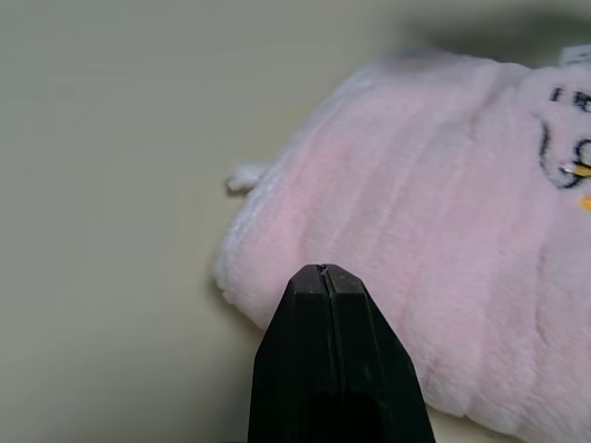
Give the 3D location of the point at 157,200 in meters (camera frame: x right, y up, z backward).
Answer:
(-0.061, 0.009, -0.198)

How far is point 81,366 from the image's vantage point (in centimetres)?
14.9

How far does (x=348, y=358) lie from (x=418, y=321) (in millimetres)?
54

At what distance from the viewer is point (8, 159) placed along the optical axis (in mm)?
212

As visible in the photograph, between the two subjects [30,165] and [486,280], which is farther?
[30,165]

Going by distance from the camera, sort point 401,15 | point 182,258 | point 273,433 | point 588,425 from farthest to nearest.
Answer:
point 401,15
point 182,258
point 588,425
point 273,433

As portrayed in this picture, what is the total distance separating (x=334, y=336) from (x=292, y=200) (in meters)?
0.074

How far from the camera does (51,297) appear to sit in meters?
0.165

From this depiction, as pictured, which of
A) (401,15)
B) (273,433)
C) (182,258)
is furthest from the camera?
(401,15)

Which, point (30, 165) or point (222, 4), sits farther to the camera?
point (222, 4)

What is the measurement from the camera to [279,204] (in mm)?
151

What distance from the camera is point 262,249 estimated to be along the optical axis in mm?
144

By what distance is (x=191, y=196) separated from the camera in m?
0.200

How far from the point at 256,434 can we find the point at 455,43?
0.928ft

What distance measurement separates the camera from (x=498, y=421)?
5.08 inches

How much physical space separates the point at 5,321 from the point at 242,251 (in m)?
0.093

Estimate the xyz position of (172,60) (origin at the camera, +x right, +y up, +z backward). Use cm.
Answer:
(-7.3, 9.6, -27.0)

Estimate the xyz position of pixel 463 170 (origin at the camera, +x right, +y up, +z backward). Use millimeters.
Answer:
(59, 18, -164)

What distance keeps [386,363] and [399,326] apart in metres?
0.048

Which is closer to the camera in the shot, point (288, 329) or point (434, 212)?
point (288, 329)

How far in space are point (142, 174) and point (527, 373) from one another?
0.558 ft

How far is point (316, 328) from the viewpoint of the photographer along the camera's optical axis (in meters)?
0.085

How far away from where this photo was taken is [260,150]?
0.220 metres
